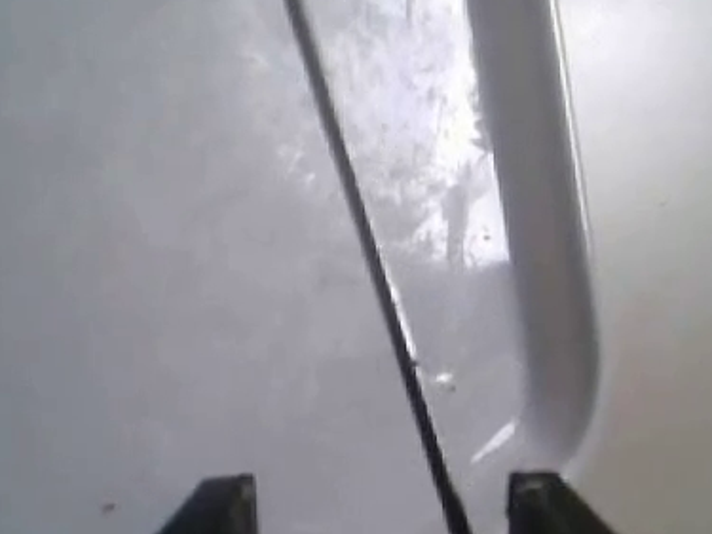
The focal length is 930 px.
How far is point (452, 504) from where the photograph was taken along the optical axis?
18.9cm

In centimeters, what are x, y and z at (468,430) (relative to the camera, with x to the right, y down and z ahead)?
(2.3, 3.4, 19.3)

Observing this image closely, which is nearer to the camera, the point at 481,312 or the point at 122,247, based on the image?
the point at 122,247

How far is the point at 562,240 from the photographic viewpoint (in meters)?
0.209

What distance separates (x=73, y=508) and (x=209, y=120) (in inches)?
2.37

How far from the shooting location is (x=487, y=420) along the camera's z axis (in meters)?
0.198

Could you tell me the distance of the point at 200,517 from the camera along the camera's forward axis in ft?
0.334

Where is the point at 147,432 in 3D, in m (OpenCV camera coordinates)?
(-0.031, 0.024, 0.137)

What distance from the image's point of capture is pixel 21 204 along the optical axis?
12.3 centimetres

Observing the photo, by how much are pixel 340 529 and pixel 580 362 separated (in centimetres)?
7.6

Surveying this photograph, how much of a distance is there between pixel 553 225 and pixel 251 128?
0.084m

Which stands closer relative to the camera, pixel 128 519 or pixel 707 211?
pixel 128 519

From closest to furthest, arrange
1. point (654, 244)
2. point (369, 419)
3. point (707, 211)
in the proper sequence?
point (369, 419) → point (654, 244) → point (707, 211)

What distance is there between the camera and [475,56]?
0.637ft

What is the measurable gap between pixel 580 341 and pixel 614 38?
7.9 centimetres

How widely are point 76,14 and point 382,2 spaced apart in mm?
63

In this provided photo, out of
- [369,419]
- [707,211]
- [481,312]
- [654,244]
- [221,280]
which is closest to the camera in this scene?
[221,280]

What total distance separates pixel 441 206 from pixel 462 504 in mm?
61

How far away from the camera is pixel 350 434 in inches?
6.62

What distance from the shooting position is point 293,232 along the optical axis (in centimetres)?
15.8

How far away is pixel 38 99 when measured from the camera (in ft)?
0.411

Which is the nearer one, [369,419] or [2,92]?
[2,92]

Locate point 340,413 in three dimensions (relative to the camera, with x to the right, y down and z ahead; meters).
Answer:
(-0.003, 0.026, 0.167)
